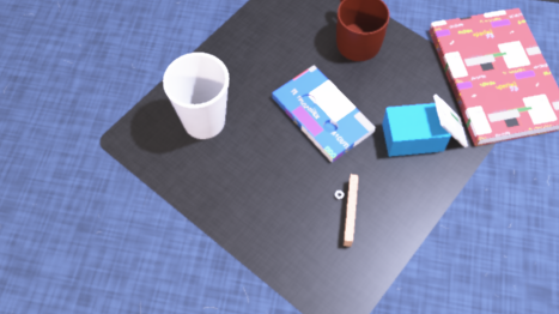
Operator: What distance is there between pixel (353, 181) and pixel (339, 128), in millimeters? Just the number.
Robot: 82
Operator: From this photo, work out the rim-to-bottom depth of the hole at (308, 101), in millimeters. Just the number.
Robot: 4
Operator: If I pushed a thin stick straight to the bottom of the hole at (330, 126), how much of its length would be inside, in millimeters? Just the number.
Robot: 8
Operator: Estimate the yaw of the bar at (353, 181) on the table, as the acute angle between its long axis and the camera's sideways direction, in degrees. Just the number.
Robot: 82
